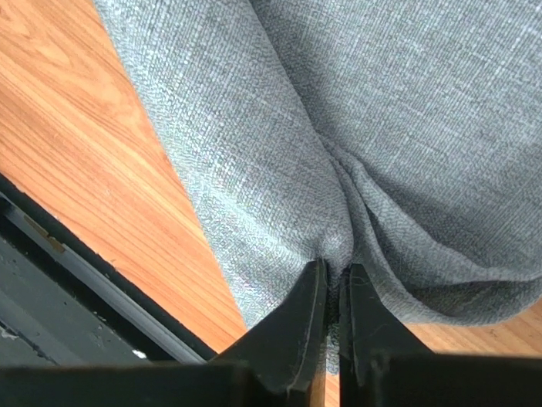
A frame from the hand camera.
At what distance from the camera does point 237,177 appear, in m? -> 0.141 meters.
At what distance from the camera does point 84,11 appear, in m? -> 0.182 meters.
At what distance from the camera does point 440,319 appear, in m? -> 0.141 meters.
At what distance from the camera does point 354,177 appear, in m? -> 0.145 meters.
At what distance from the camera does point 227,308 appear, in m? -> 0.212 meters.
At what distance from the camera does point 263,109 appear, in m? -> 0.138 meters.
